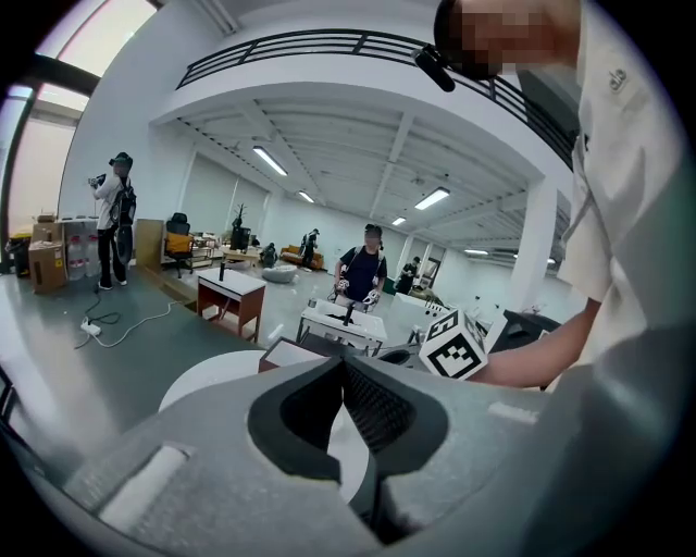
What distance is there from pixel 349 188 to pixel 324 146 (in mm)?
1770

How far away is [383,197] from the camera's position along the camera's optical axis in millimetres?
3971

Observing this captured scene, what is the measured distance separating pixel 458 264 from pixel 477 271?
0.814 metres

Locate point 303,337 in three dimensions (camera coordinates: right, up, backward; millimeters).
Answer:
(-401, -597, -1507)

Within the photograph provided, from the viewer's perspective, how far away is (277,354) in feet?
1.364

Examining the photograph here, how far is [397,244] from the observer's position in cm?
515.6

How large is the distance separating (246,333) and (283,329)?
0.654 m

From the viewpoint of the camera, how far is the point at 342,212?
508.4 centimetres

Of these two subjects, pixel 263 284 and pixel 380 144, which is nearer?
pixel 263 284

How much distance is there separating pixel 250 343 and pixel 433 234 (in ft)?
17.895

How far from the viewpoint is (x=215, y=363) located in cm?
37.5

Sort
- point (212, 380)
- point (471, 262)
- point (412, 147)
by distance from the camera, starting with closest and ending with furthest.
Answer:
point (212, 380) < point (412, 147) < point (471, 262)

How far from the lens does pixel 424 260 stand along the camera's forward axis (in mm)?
4971

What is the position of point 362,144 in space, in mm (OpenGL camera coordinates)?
(257, 1973, -2052)

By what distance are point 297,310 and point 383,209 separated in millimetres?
3863

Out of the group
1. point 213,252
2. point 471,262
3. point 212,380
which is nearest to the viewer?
point 212,380

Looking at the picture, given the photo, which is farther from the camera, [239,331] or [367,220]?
[367,220]

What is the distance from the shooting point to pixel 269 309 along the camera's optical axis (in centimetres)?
261.0

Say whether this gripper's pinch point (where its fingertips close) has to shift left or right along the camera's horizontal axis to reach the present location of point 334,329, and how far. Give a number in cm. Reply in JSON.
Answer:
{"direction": "left", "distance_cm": 9.6}

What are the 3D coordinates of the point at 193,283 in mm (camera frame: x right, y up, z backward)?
(-2810, -132, -2384)

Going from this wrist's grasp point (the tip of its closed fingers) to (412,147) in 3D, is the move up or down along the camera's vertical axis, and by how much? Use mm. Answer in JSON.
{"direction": "up", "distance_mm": 1774}

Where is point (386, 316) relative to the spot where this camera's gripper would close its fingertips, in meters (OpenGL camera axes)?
(1.003, -0.926, -3.789)

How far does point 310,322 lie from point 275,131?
2961mm

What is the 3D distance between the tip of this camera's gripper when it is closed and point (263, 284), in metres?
1.743

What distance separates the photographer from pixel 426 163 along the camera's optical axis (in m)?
2.010

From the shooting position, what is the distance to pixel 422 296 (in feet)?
15.740

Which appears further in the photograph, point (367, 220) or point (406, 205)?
point (367, 220)
